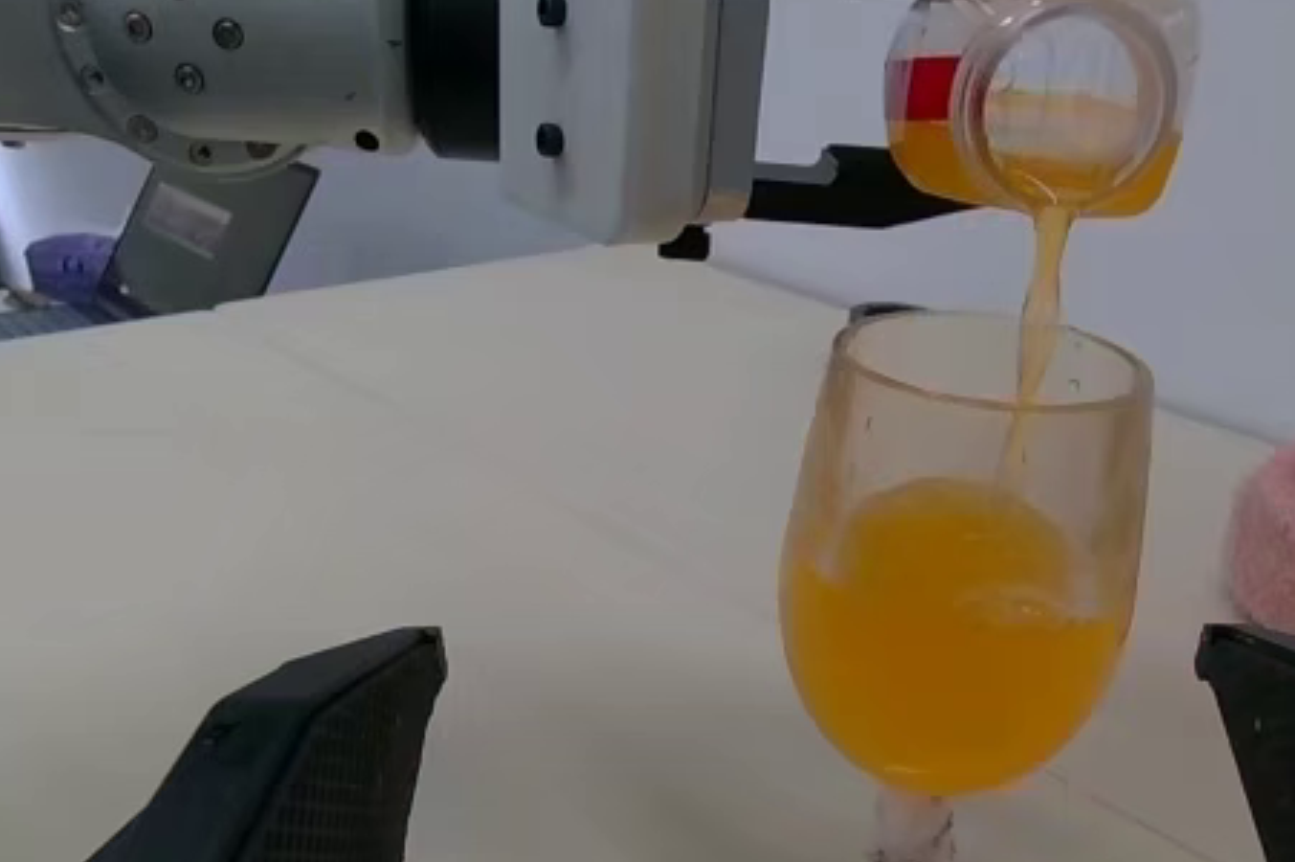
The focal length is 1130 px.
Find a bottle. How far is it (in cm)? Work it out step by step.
Location: (1032, 87)
Endpoints: (888, 71), (1184, 113)
Size in the image = sqrt((1184 - 888)^2 + (113 - 71)^2) = 299 px
Real size ≈ 5.6 cm
Depth = focal length * real size / size in the image = 1130 * 5.6 / 299 = 21.2 cm
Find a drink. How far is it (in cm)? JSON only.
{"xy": [948, 639], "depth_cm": 20.0}
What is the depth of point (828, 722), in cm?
22.8
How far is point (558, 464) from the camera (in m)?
0.56
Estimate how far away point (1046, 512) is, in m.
0.19
